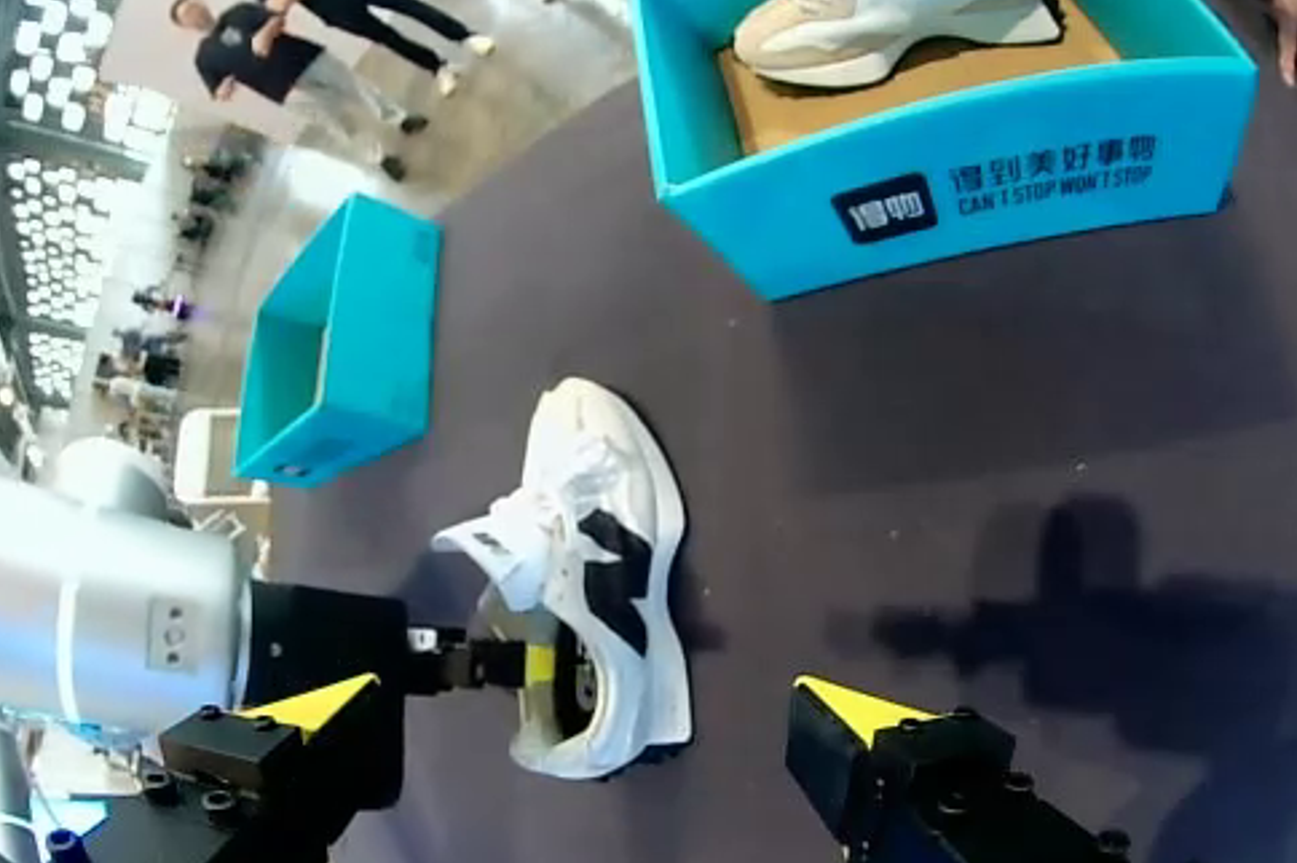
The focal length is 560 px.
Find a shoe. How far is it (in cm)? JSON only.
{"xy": [580, 545], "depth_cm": 35.1}
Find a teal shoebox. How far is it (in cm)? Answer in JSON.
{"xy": [341, 352], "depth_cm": 55.2}
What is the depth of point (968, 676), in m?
0.258
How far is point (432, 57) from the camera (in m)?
2.399
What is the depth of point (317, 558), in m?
0.802
